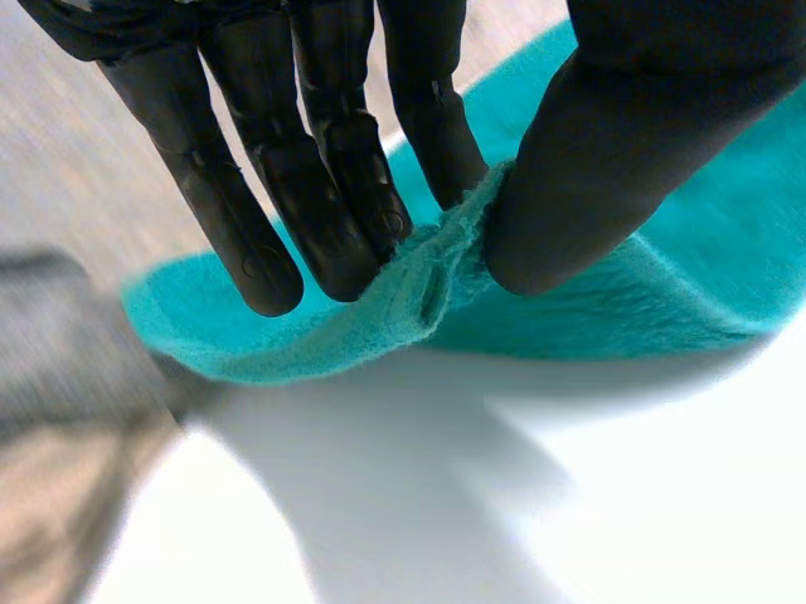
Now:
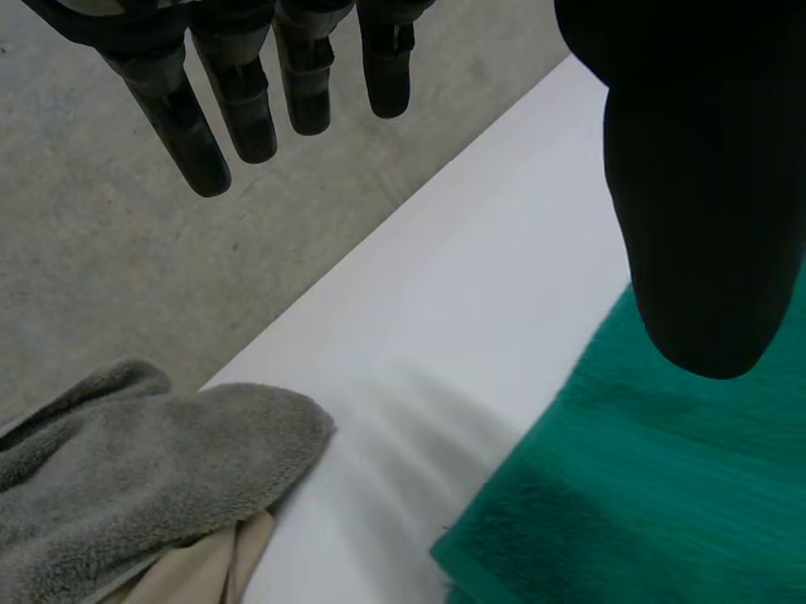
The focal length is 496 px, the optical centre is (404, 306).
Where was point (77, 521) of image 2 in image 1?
out of view
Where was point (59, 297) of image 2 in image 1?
out of view
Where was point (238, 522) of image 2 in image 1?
[133, 415]
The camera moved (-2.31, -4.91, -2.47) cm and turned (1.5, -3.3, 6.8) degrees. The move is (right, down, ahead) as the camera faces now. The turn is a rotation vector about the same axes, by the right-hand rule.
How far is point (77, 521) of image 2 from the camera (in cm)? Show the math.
Same point in image 1: out of view, so can't triangulate
Estimated depth ≈ 24.8 cm
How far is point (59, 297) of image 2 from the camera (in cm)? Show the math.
Same point in image 1: out of view, so can't triangulate
Estimated depth ≈ 52.2 cm
